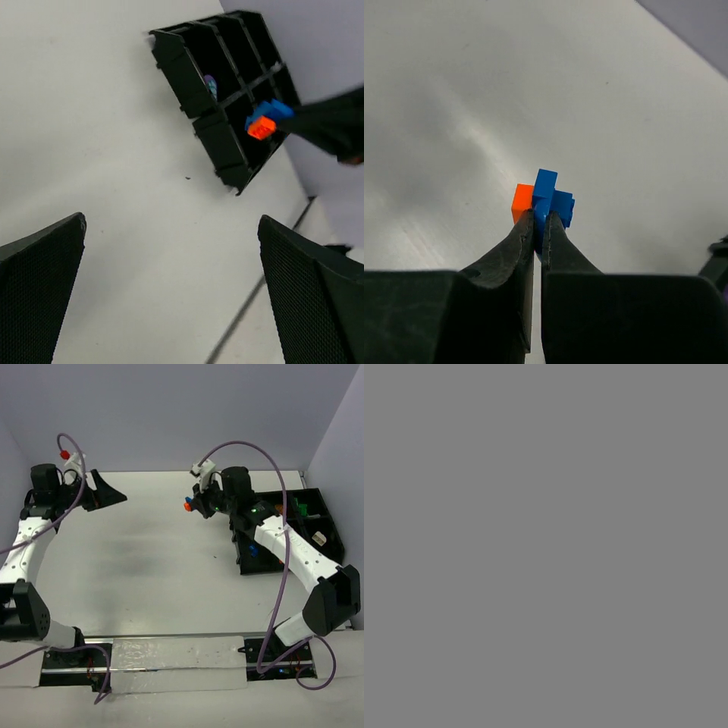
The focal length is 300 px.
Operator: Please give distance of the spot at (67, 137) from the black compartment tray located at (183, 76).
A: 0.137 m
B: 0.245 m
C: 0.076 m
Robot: B
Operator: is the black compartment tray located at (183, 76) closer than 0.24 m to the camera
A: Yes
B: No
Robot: B
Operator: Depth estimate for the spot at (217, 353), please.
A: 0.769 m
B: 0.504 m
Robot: B
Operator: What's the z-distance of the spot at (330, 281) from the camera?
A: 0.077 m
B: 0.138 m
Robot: A
